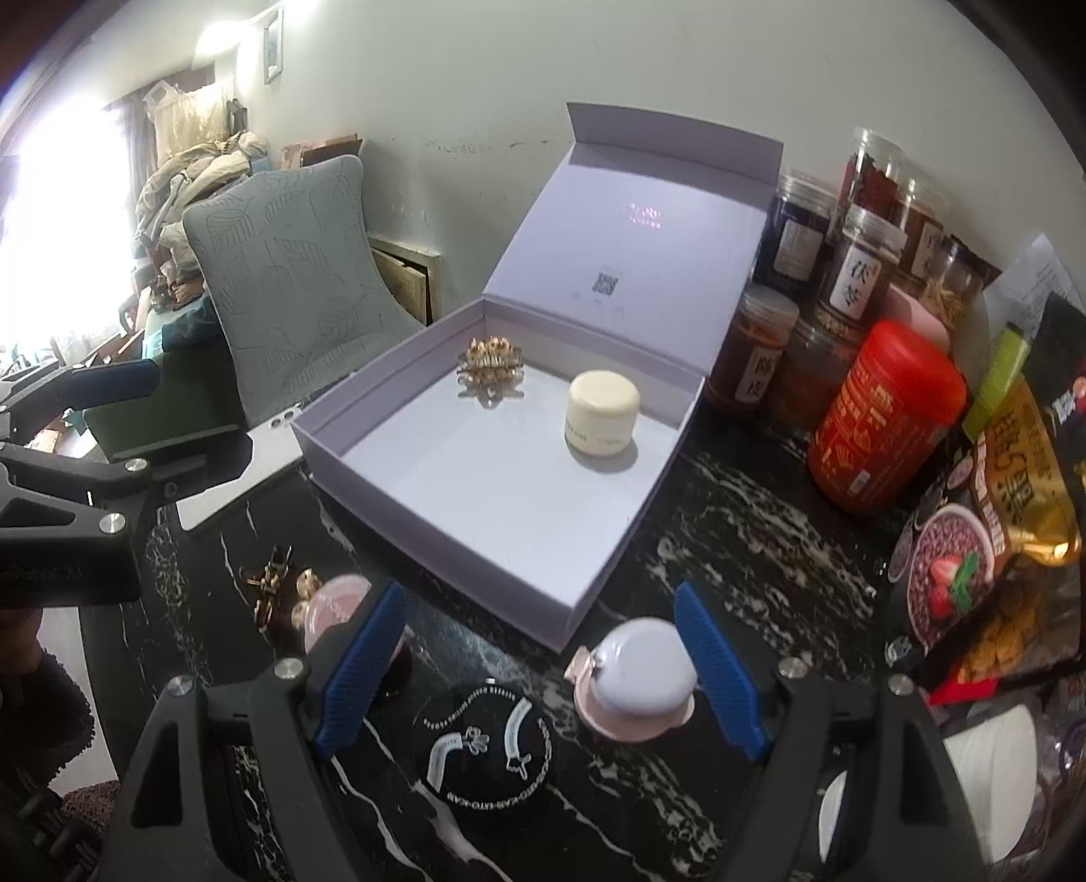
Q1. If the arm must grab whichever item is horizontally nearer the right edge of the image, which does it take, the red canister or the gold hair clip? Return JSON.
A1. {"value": "the red canister"}

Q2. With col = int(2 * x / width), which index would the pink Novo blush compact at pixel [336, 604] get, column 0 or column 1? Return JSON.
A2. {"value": "column 0"}

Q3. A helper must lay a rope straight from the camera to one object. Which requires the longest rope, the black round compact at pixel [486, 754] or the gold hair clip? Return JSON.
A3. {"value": "the gold hair clip"}

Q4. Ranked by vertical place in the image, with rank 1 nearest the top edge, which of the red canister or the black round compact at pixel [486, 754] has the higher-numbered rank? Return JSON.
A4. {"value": "the black round compact"}

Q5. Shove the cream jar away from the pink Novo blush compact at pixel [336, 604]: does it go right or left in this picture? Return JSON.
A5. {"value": "right"}

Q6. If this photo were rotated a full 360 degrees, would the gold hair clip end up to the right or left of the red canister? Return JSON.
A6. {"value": "left"}

